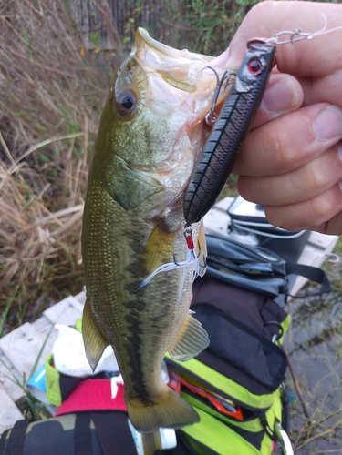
Q: Quick check: the fish wider than 0.077 metres?
A: no
Q: Okay, and how long is the black topwater lure at (230, 130)? Tell me briefly.
A: Looks like 0.073 metres.
Q: What is the real-world size of the fish at its longest? Answer in a sentence.
A: My estimate is 0.185 metres.
Q: Depth check: which is nearer the camera, the fish or the black topwater lure at (230, 130)? Tell me briefly.
A: The black topwater lure, by the look of it.
